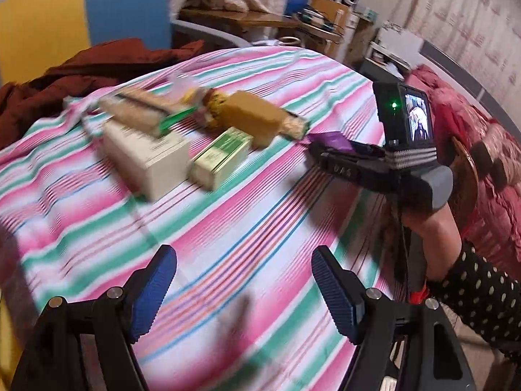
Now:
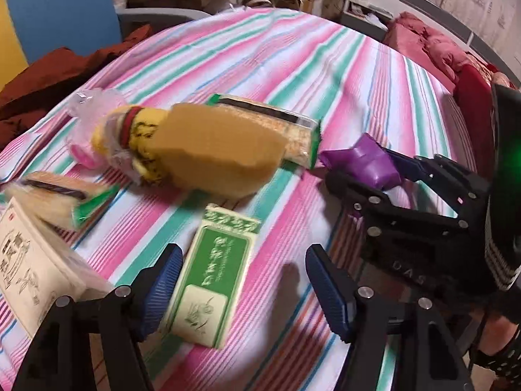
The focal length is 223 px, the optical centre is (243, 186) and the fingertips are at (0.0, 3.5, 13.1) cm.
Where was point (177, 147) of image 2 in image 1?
[236, 105]
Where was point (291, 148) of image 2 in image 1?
[292, 128]
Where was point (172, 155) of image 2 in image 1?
[232, 110]
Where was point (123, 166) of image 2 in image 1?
[197, 116]
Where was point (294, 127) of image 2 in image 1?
[296, 119]
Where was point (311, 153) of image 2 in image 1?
[302, 133]
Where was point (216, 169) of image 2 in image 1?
[251, 120]
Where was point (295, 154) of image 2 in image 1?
[294, 131]
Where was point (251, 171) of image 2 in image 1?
[268, 124]
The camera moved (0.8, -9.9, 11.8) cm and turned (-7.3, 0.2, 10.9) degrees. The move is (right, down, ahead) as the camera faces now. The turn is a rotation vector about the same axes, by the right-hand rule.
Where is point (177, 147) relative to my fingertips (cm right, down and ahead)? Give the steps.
Match in image 1: (236, 105)
Lens distortion: too large to triangulate
Depth ≈ 11.2 cm
Right of the camera ≈ -3.4 cm
Down from the camera ≈ -2.1 cm
Offset = (right, down, depth) − fingertips = (-3.4, -2.1, 11.2) − (0.0, 3.5, 13.1) = (-3.4, -5.6, -1.9) cm
Would the fingertips close on that exact spot? no
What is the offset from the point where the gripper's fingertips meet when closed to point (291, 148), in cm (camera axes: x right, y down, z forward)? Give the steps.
Match in image 1: (292, 128)
Lens distortion: too large to triangulate
Depth ≈ 16.6 cm
Right of the camera = (x − centre x) × depth ÷ focal length = (291 − 243) × 16.6 ÷ 223 = 3.6 cm
Down from the camera = (y − centre y) × depth ÷ focal length = (148 − 186) × 16.6 ÷ 223 = -2.8 cm
Offset = (right, down, depth) − fingertips = (3.6, -2.8, 16.6) − (0.0, 3.5, 13.1) = (3.6, -6.3, 3.5) cm
Would the fingertips close on that exact spot? no
